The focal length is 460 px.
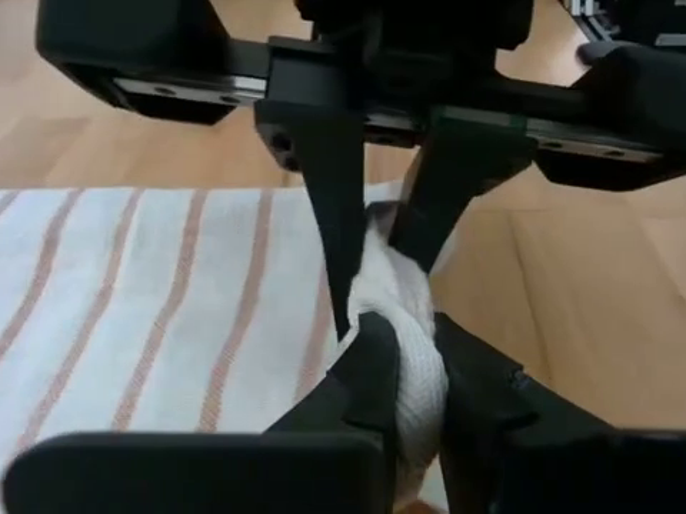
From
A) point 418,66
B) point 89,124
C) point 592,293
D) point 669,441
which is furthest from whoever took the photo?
point 89,124

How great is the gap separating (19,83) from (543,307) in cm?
40.5

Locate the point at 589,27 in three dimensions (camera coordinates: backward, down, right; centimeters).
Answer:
(-41.4, -21.1, 22.7)

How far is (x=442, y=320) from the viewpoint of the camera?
100 millimetres

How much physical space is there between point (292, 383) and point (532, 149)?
119 mm

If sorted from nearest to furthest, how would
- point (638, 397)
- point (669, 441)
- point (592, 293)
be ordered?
point (669, 441) → point (638, 397) → point (592, 293)

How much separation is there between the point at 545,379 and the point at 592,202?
4.76 inches

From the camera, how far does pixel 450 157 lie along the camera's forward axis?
130 mm

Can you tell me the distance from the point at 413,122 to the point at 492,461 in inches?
3.95

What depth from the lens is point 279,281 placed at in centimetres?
21.5

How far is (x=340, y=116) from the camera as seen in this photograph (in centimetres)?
12.7

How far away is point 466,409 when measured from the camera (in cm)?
7.0

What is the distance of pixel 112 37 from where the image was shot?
121mm

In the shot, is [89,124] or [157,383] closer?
[157,383]

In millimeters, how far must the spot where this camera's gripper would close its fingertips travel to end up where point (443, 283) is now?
108

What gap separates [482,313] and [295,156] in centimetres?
11.2

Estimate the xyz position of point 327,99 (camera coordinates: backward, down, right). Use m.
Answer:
(-0.128, -0.043, -0.004)

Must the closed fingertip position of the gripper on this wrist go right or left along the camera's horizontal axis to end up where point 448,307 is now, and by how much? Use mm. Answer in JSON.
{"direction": "right", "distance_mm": 31}

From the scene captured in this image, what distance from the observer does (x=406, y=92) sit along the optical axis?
0.131 metres

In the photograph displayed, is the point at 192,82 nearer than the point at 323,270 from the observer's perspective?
Yes

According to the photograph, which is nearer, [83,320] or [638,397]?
[638,397]

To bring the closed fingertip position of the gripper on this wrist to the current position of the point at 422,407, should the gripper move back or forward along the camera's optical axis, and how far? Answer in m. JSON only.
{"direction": "back", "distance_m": 0.031}

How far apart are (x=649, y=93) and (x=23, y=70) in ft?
1.440

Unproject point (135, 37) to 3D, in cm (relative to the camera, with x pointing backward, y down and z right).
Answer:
(-12.1, -5.6, -5.3)

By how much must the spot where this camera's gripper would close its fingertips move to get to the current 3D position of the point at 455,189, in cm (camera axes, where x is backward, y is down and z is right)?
(-2.6, -4.0, 1.8)

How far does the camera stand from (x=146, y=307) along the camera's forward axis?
20.8 cm

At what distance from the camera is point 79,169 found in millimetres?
284
